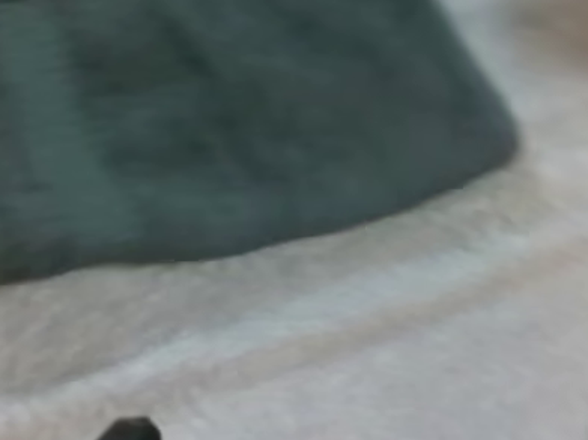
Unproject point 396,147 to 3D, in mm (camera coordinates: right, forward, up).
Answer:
(47, 422, 33)

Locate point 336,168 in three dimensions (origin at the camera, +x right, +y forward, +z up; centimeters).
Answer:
(1.9, 40.4, 2.3)

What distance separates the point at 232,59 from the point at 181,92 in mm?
29

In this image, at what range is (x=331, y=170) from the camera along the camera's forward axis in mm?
403

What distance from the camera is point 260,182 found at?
15.21 inches

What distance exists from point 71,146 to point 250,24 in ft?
0.32

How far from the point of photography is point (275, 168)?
0.39m

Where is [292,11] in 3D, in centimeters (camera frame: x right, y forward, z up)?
(-0.1, 41.0, 9.4)

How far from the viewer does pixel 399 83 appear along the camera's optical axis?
0.43m

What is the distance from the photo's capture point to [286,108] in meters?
0.40

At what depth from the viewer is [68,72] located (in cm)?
35.8

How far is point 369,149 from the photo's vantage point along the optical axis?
415 millimetres

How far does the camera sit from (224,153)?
38.1 cm

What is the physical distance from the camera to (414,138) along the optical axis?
428 millimetres
